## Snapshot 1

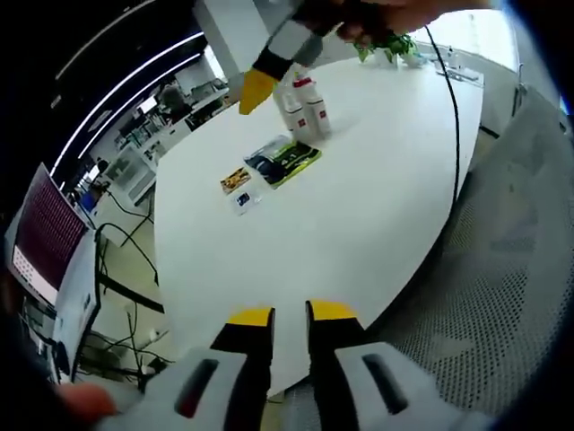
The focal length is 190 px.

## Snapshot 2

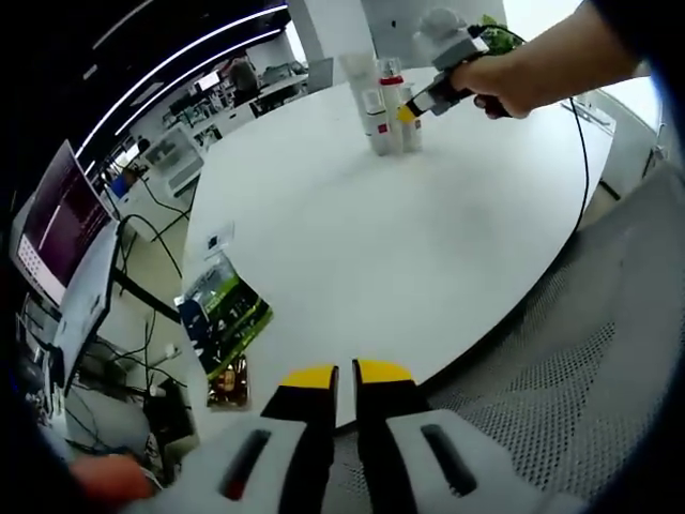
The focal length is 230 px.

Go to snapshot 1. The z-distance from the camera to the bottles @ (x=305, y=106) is 33.2 cm.
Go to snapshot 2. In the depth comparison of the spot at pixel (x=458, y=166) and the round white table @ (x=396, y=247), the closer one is the round white table @ (x=396, y=247).
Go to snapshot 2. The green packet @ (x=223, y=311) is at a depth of 24.9 cm.
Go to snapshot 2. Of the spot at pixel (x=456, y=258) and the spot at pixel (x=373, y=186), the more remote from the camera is the spot at pixel (x=373, y=186).
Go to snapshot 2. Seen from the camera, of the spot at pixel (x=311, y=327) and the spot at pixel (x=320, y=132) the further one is the spot at pixel (x=320, y=132).
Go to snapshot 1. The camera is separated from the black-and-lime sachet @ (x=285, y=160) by 36.5 cm.
